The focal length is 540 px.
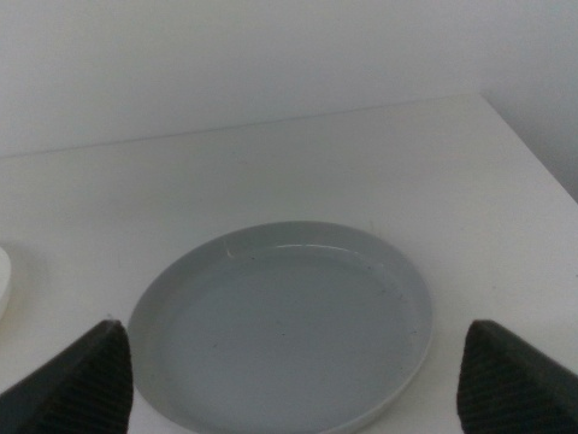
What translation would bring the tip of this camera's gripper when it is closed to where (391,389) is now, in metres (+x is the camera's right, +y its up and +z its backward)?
(0.053, -0.057, -0.169)

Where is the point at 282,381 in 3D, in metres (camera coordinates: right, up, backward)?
(-0.004, -0.092, -0.304)

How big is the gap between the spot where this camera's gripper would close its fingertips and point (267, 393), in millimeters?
191

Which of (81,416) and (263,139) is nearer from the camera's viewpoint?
(81,416)

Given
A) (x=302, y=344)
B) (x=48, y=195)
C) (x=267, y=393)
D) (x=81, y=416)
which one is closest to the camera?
(x=81, y=416)

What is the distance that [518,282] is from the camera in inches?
14.13

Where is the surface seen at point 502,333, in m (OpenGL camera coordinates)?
(0.042, -0.023, -0.110)

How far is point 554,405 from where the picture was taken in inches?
3.38

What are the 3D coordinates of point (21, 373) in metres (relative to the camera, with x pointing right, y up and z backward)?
(-0.167, -0.097, -0.332)

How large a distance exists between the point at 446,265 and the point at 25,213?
15.20 inches

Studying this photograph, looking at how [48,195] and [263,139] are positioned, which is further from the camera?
[263,139]

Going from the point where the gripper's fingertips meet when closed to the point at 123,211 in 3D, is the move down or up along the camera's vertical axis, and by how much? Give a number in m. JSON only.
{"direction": "up", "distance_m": 0.038}

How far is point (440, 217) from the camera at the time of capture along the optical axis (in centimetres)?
43.1

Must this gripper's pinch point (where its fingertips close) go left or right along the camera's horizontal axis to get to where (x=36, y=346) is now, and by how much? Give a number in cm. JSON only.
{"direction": "left", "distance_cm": 16.7}

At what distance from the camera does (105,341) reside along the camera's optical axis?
10.2cm

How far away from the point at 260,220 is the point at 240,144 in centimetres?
16.4

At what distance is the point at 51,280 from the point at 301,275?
0.196 metres

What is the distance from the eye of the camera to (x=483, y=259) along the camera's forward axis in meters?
0.382

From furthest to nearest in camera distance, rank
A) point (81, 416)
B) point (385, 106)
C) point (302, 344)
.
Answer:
point (385, 106), point (302, 344), point (81, 416)

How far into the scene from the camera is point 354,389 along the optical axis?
294 mm

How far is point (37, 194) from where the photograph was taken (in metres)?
0.543

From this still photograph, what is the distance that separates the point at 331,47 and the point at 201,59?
0.141 m

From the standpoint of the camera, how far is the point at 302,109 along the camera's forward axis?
626mm

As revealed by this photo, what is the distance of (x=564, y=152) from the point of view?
667 mm

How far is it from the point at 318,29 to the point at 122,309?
36.4 cm

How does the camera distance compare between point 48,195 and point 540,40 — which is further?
point 540,40

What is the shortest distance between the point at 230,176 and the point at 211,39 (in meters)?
0.159
